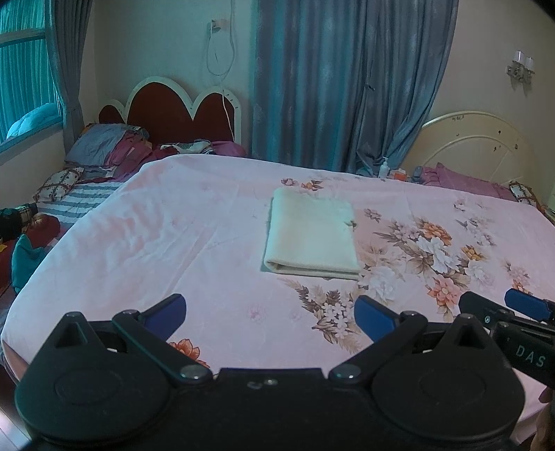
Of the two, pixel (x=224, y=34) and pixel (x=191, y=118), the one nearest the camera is pixel (x=224, y=34).
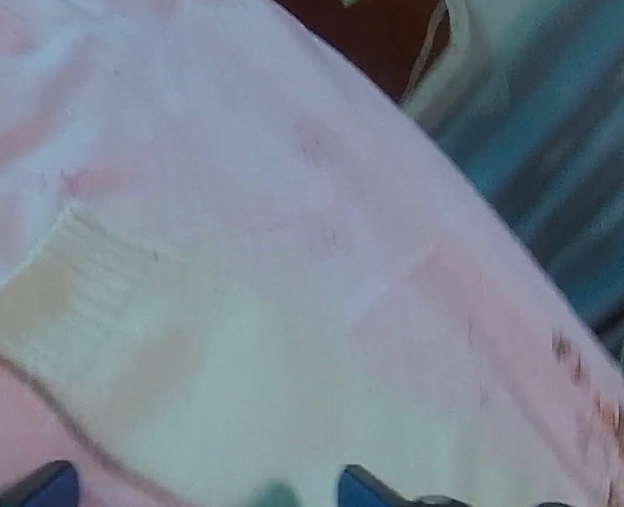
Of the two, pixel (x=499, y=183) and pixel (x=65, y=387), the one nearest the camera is pixel (x=65, y=387).
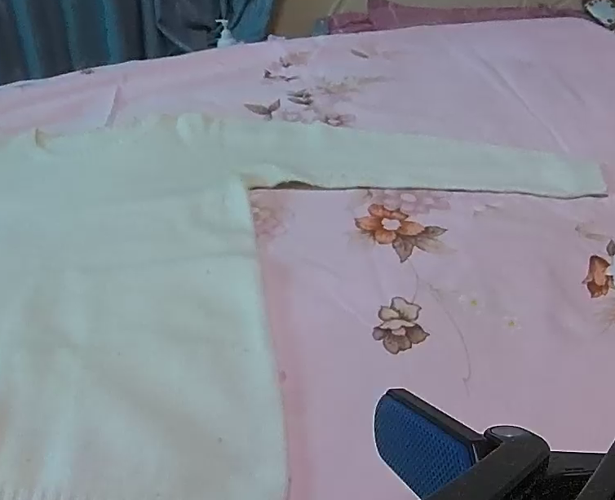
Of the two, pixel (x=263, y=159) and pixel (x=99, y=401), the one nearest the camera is pixel (x=99, y=401).
